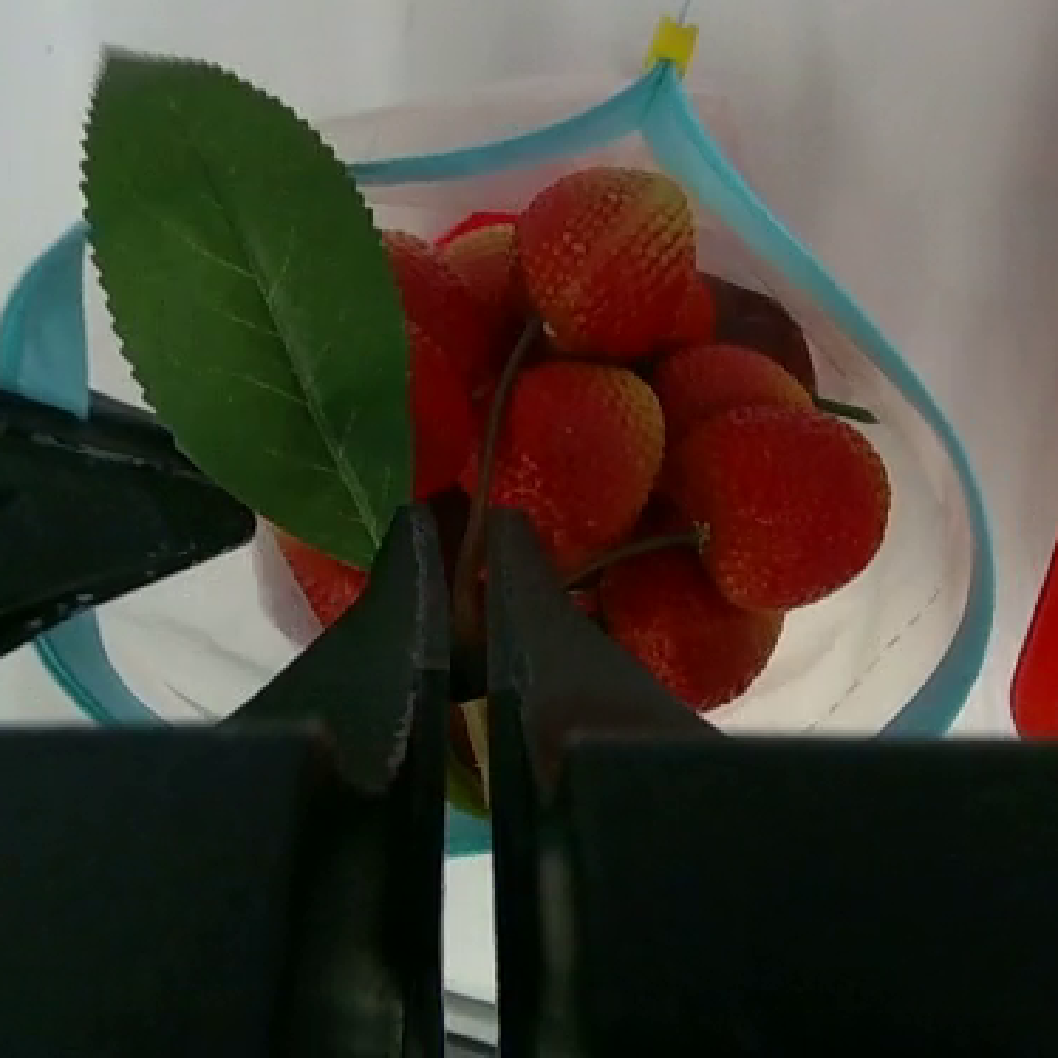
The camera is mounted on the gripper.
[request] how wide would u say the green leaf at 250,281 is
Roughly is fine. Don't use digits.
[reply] four centimetres
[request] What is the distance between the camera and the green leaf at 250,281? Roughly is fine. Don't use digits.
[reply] sixteen centimetres
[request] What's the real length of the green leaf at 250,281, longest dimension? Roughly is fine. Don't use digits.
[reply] eight centimetres
